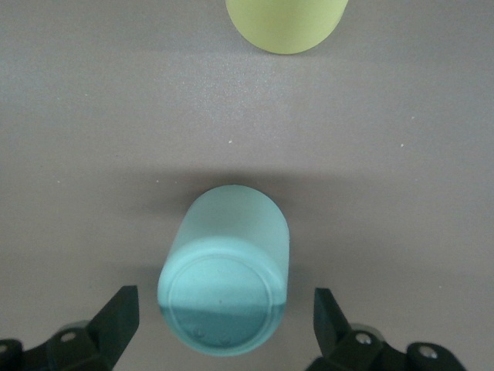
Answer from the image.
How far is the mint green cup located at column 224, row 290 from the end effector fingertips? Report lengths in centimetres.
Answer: 4.5 centimetres
